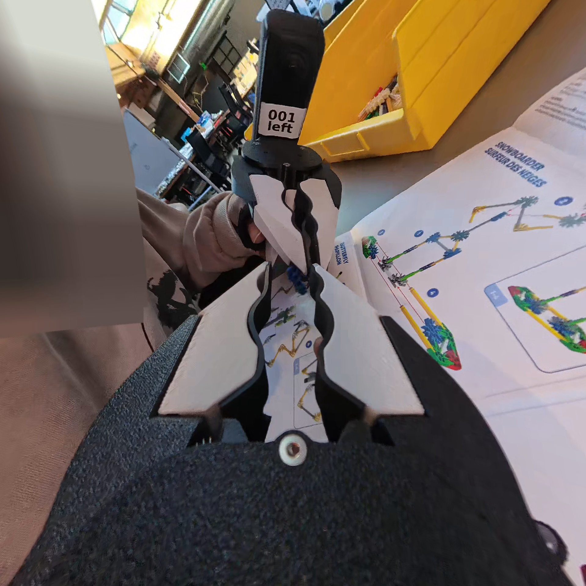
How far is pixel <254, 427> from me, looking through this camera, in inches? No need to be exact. Approx. 8 inches.
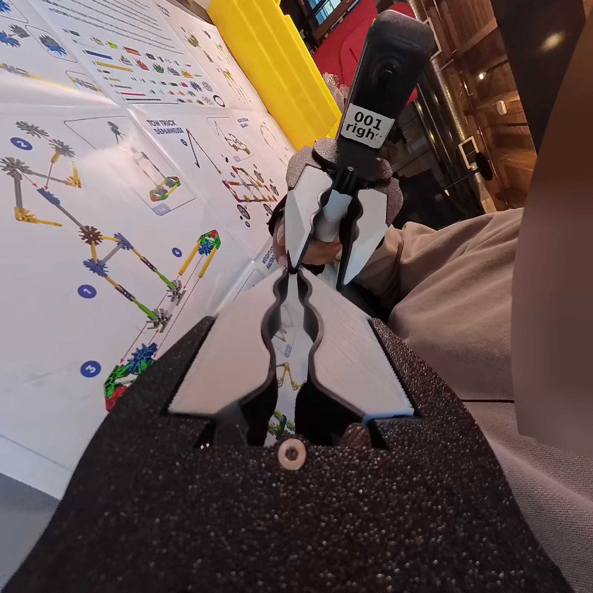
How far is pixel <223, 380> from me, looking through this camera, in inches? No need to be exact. Approx. 3 inches.
